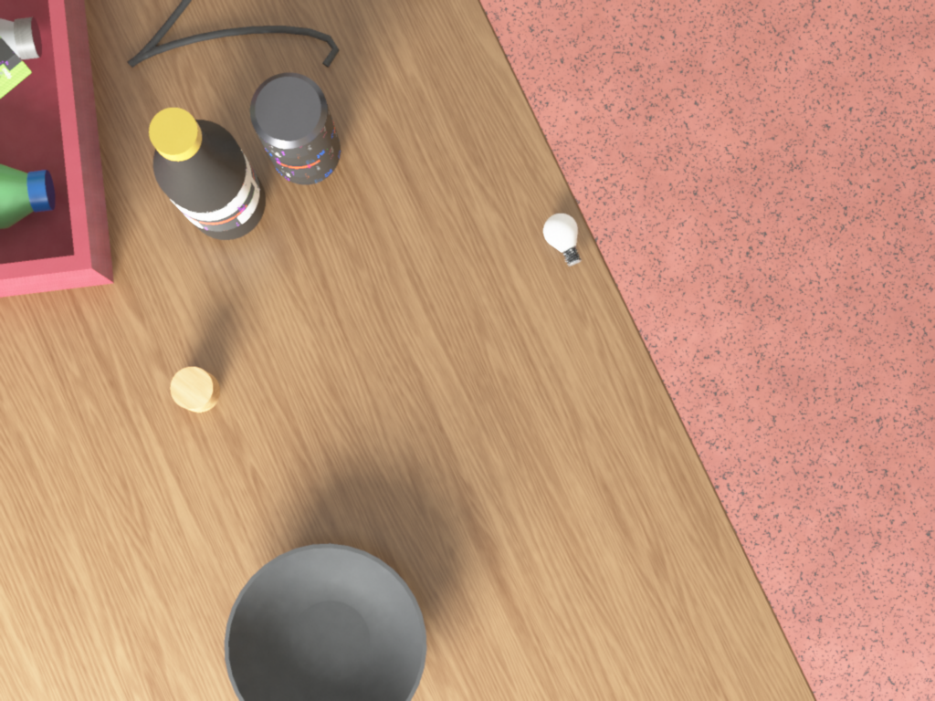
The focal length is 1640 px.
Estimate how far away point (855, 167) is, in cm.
190.7
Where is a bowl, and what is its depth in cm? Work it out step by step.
Location: (325, 630)
Opposite edges: (227, 622), (423, 622)
Apparent size = 423 − 227 = 196 px
Real size ≈ 13.9 cm
Distance from the camera = focal length × real size ÷ apparent size = 1640 × 13.9 ÷ 196 = 116.3 cm
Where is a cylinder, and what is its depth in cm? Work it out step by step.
Location: (194, 389)
Opposite edges: (172, 378), (217, 400)
Apparent size = √((217 − 172)² + (400 − 378)²) = 50 px
Real size ≈ 3.6 cm
Distance from the camera = focal length × real size ÷ apparent size = 1640 × 3.6 ÷ 50 = 118.1 cm
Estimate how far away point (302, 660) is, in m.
1.206
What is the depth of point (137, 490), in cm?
122.2
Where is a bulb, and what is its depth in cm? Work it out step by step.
Location: (563, 236)
Opposite edges: (558, 213), (563, 255)
Apparent size = √((563 − 558)² + (255 − 213)²) = 42 px
Real size ≈ 3.1 cm
Distance from the camera = focal length × real size ÷ apparent size = 1640 × 3.1 ÷ 42 = 121.0 cm
